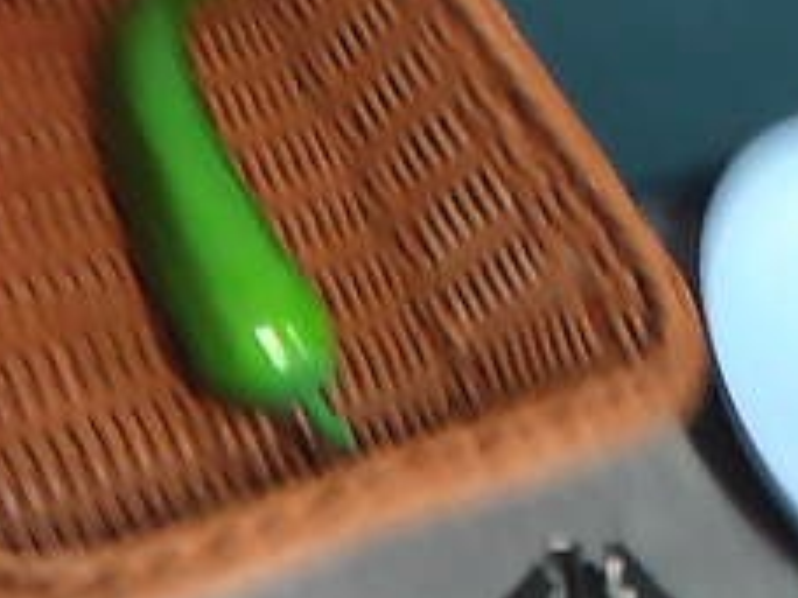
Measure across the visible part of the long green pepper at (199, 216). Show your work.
Actual size ≈ 3.1 cm
Endpoints: (130, 236), (258, 199)
Size in the image = √((258 − 130)² + (236 − 199)²) = 133 px
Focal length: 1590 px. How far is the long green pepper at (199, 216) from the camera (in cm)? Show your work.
Depth = focal length × actual size ÷ size in the image = 1590 × 3.1 ÷ 133 = 37.1 cm
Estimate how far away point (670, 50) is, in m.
0.54
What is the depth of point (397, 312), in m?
0.42
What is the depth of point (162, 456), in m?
0.36
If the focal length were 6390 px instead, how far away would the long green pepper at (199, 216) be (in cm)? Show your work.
Depth = focal length × actual size ÷ size in the image = 6390 × 3.1 ÷ 133 = 148.9 cm
